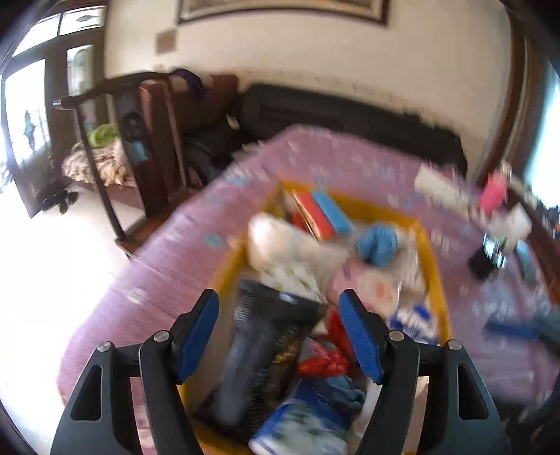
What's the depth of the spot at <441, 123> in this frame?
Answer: About 1.229 metres.
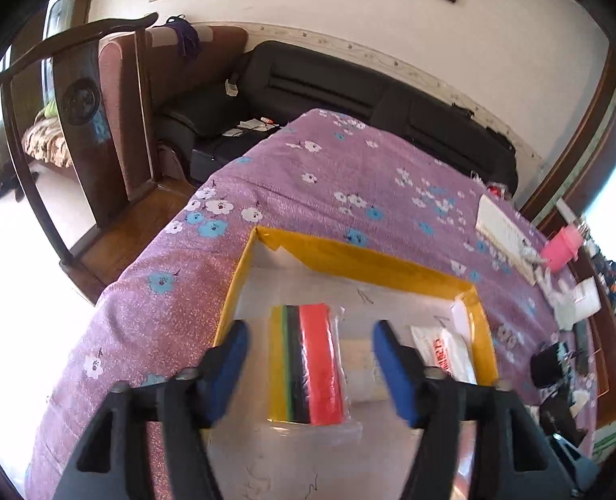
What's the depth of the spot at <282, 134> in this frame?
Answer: About 0.380 metres.
